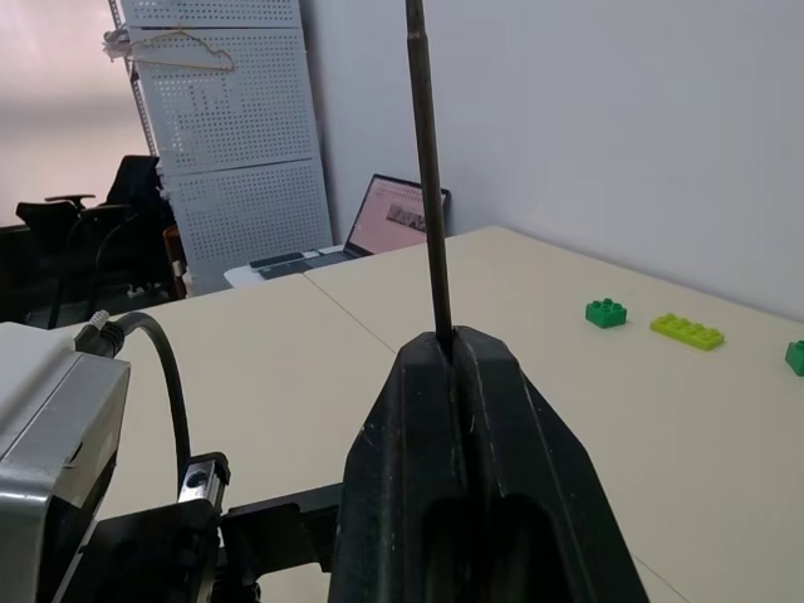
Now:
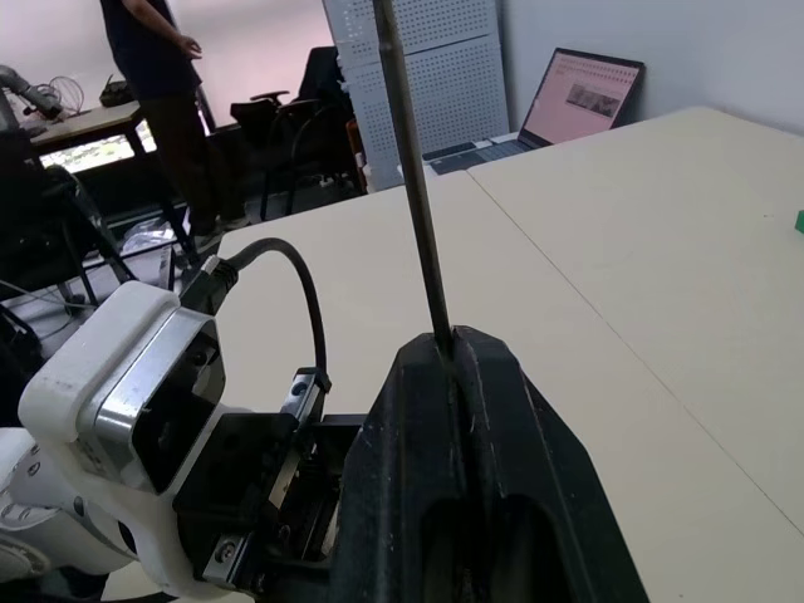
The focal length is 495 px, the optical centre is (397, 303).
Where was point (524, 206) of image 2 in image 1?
[364, 305]
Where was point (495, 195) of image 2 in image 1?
[334, 295]
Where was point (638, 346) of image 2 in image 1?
hidden
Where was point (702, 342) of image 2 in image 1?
hidden
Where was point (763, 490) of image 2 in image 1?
hidden
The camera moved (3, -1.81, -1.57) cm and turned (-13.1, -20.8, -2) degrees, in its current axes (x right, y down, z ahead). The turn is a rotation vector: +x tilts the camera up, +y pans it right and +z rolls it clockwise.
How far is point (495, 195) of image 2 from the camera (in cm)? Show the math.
Match in image 1: (334, 295)
Lens distortion: small
Without the rotation = (334, 295) rotated by (13.1, 20.8, 2) degrees = (520, 178)
Disparity in x = 520 - 495 = 25 px
Pixels from centre = 520 - 397 = 123 px
Depth = (focal length * move right - pixels from centre * move ahead) / disparity = (495 * 3 - 123 * (-1.57)) / 25 = (1485 - (-193.11)) / 25 = 1678.11 / 25 = 67.1 cm
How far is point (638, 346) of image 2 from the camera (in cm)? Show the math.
Match in image 1: hidden, so can't triangulate
Depth: about 38.3 cm
